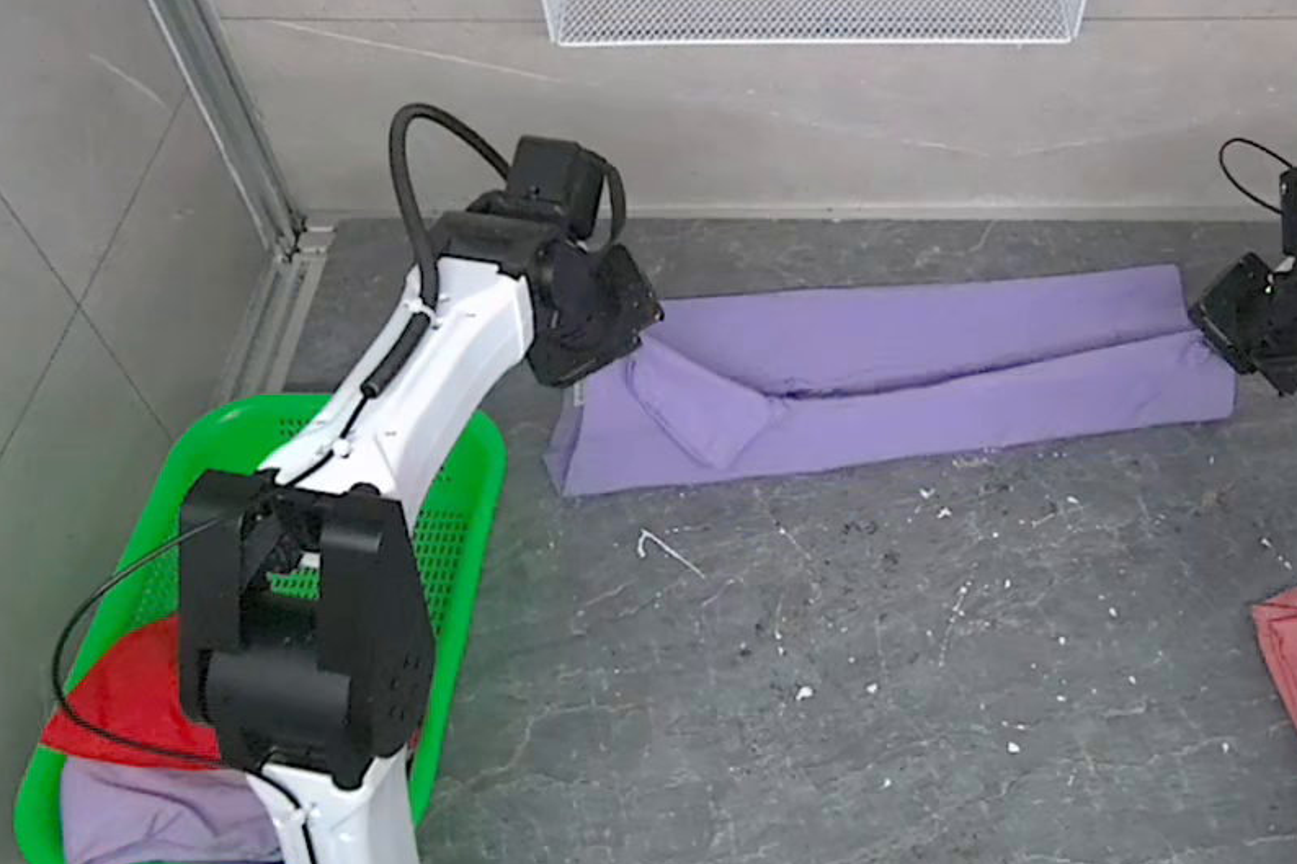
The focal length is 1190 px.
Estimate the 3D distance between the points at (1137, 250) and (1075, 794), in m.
0.557
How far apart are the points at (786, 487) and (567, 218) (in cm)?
37.8
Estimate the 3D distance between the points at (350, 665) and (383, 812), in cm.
10.1
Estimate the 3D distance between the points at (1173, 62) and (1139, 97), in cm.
4.6
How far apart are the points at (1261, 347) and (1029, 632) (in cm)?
28.5
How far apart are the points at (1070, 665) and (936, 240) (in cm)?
46.2
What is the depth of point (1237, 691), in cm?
91.5
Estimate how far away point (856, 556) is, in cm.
98.9
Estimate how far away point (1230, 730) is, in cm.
89.5
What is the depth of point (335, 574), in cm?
49.8
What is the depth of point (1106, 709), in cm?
90.2
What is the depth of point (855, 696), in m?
0.913
